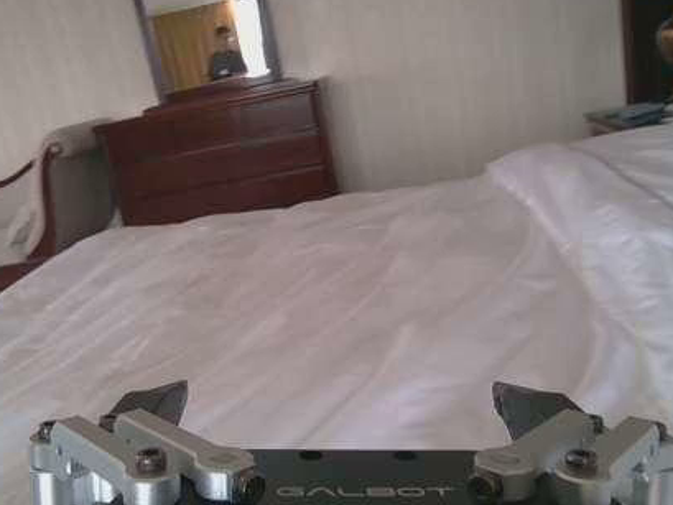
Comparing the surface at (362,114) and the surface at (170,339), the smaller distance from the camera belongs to the surface at (170,339).
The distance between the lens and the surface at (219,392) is 0.77 metres.
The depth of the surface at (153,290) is 1.18 metres.
